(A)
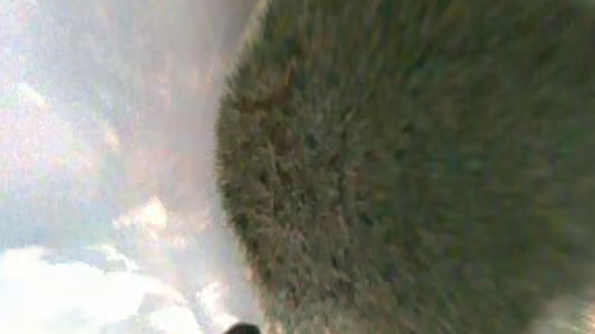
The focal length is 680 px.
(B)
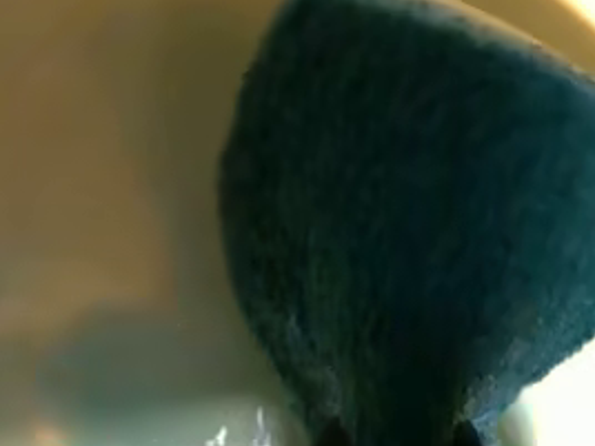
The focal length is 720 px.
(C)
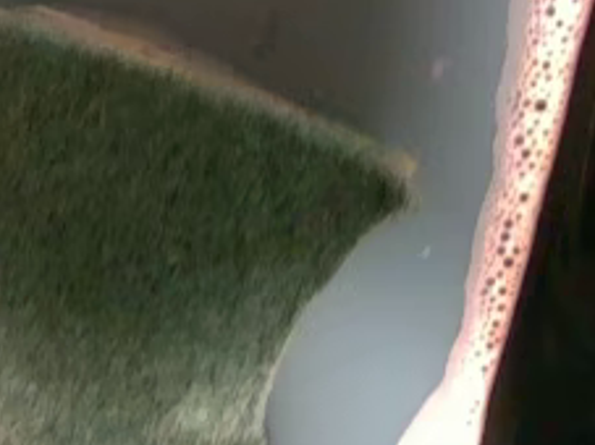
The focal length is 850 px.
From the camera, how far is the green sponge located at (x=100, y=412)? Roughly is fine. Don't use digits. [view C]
thirteen centimetres
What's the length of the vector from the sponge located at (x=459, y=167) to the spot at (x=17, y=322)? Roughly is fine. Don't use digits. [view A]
eight centimetres
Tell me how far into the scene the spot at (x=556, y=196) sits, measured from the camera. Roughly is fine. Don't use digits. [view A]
ten centimetres
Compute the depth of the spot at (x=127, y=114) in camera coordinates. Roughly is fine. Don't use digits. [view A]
eleven centimetres
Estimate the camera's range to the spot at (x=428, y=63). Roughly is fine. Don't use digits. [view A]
ten centimetres
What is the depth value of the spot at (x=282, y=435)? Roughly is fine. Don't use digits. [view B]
eleven centimetres
